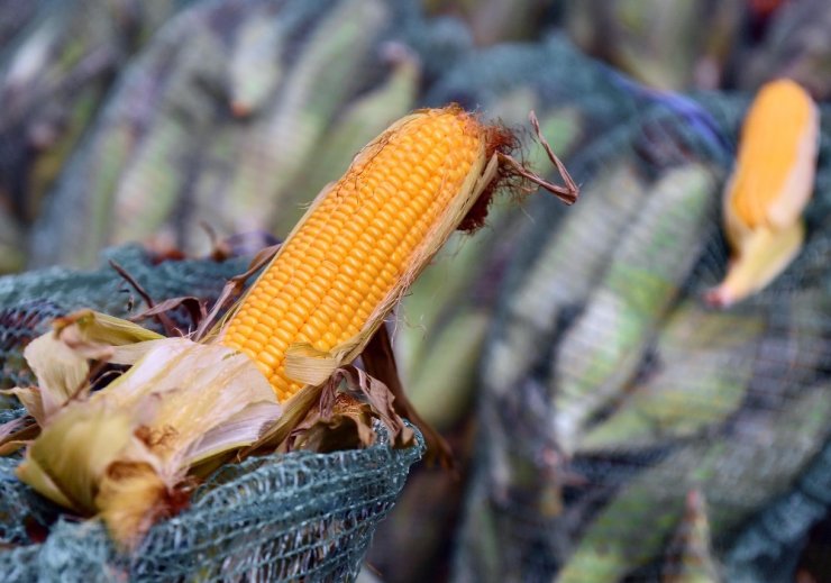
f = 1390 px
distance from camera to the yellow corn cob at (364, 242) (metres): 0.658
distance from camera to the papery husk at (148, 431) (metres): 0.560
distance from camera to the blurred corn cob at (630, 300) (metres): 0.984
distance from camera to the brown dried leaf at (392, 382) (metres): 0.681
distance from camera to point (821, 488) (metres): 0.931
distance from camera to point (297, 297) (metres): 0.645
